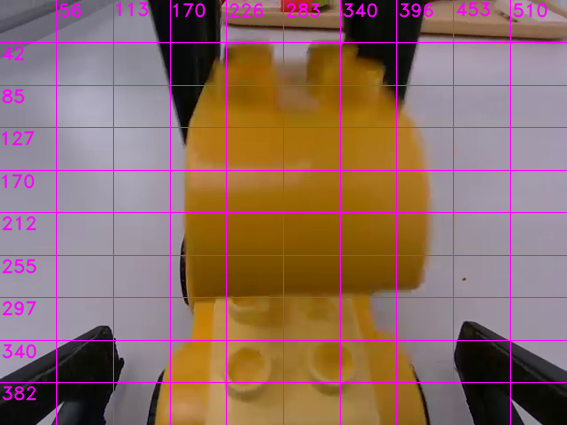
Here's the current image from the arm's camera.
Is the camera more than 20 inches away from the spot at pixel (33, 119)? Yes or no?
No

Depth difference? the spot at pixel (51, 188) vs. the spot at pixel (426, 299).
1.9 inches

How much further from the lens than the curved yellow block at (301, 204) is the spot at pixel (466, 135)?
6.5 inches

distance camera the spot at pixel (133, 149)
7.9 inches

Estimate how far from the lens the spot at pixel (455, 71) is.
11.5 inches

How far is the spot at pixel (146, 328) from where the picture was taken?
4.7 inches

